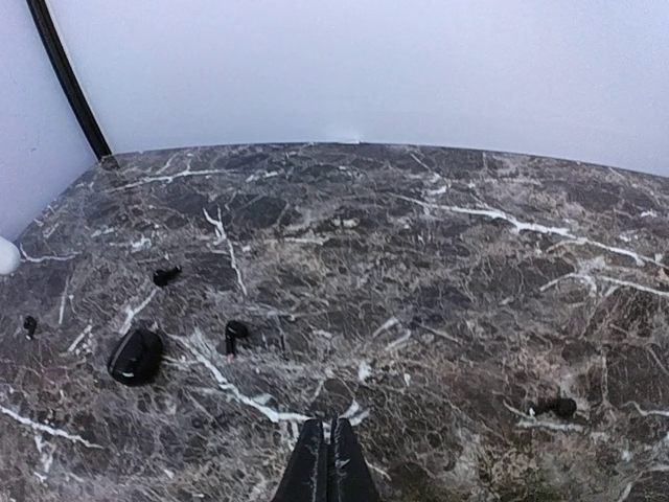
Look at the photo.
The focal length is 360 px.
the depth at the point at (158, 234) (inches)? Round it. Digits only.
16

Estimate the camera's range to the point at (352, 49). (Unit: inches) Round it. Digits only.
16

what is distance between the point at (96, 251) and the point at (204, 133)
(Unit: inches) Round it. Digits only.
12

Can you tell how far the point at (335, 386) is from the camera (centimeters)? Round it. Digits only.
24

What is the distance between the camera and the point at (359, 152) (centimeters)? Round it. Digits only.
46

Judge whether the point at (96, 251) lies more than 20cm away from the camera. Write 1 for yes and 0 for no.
1

